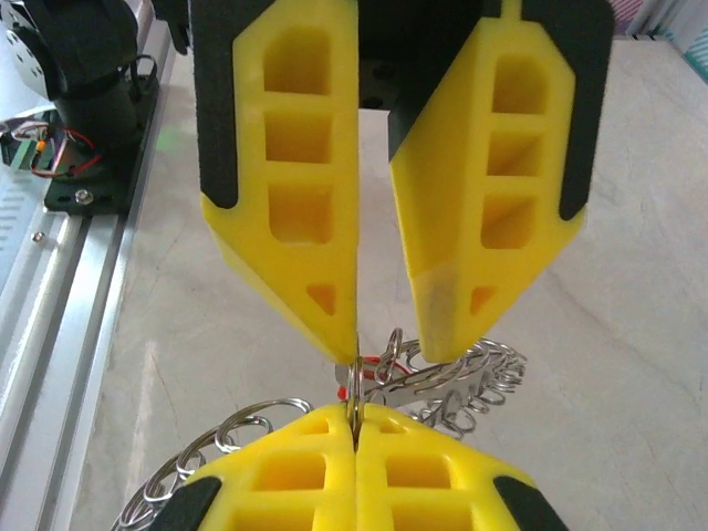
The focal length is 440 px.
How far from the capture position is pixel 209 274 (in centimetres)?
35.5

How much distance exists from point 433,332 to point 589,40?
0.062 metres

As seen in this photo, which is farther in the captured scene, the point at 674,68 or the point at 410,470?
the point at 674,68

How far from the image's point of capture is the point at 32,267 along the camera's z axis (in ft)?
1.132

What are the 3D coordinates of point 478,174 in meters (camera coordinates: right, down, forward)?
(0.023, -0.017, 0.078)

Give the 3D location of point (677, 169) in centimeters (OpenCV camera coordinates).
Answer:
(36.7, -10.9, 48.1)

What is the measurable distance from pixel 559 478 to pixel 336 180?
0.994 feet

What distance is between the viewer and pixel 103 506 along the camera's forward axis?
0.259 m

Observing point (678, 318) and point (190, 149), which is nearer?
point (678, 318)

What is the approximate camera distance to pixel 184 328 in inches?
12.89

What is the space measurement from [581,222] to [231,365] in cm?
27.7

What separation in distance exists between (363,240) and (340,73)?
319mm

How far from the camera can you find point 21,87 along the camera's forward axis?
471 mm

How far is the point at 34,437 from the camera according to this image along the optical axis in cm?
27.7

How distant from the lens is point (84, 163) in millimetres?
396

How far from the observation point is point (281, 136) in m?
0.073

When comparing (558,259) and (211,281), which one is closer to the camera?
(211,281)
